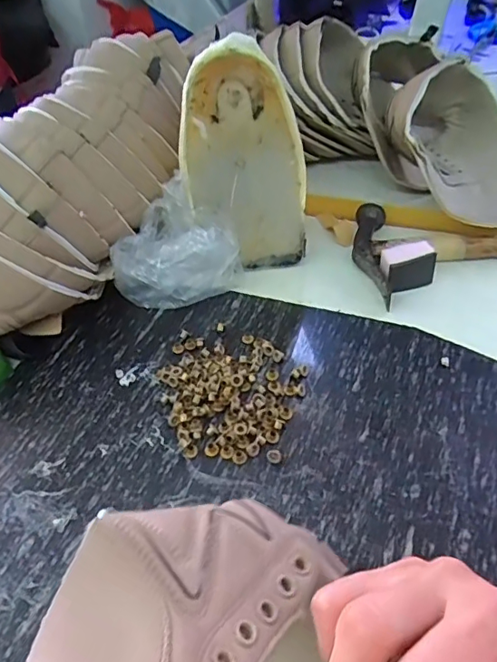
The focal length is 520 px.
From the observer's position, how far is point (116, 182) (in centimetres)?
46.3

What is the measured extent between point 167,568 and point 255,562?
40 mm

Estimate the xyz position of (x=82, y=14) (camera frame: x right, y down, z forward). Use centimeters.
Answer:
(-51.4, -98.3, 162.7)

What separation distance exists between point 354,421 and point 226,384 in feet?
0.33

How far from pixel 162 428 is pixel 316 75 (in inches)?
16.19

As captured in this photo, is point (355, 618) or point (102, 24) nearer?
point (355, 618)

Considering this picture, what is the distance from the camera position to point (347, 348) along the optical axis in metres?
0.43

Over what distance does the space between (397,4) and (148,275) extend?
796mm

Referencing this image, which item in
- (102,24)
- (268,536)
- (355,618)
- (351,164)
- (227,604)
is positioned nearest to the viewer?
(355,618)

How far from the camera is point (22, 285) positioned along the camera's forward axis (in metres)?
0.41

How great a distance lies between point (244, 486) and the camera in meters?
0.35

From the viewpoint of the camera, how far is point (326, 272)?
0.54 meters

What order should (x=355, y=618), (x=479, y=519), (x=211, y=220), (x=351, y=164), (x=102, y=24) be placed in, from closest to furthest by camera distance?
1. (x=355, y=618)
2. (x=479, y=519)
3. (x=211, y=220)
4. (x=351, y=164)
5. (x=102, y=24)

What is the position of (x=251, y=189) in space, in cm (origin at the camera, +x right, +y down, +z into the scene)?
(0.3, -13.5, 50.1)

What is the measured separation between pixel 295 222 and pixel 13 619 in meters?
0.39

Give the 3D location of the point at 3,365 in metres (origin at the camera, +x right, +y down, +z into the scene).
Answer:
(-0.207, 0.029, 0.443)

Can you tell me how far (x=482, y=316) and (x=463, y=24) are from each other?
26.25 inches

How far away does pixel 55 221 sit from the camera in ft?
1.40

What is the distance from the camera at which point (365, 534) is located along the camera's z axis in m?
0.32

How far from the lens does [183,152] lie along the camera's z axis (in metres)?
0.46

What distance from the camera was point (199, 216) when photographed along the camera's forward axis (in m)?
0.49

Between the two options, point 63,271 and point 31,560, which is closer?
point 31,560

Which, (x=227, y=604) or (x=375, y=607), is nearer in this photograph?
(x=375, y=607)
